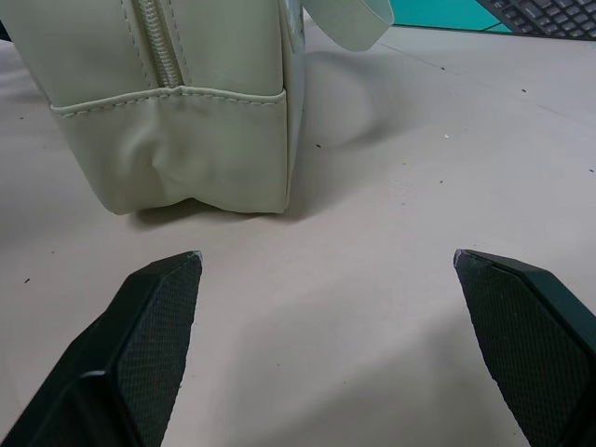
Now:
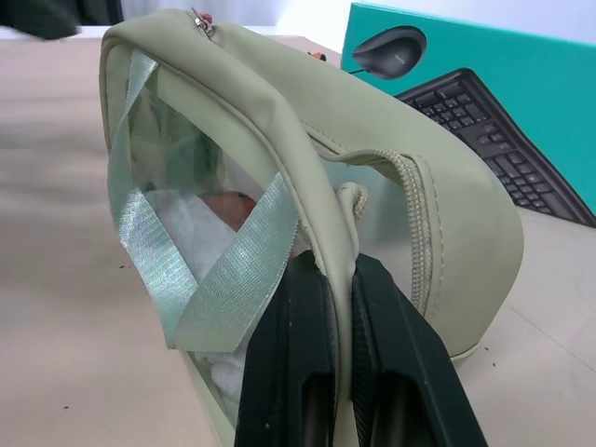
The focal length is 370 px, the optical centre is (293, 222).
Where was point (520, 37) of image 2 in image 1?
out of view
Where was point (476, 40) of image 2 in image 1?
out of view
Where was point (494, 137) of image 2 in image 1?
out of view
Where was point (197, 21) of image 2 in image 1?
out of view
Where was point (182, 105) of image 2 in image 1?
out of view
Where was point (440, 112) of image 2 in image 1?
out of view
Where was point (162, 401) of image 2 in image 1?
[268, 251]
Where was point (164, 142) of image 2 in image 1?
out of view
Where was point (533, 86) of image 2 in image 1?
out of view
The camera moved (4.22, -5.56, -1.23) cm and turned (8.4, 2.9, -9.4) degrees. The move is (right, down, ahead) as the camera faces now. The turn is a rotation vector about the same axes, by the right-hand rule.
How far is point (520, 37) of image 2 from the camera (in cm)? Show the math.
Match in image 1: out of view, so can't triangulate
Estimated depth ≈ 31.5 cm
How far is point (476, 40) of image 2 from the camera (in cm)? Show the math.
Match in image 1: out of view, so can't triangulate
Estimated depth ≈ 32.6 cm
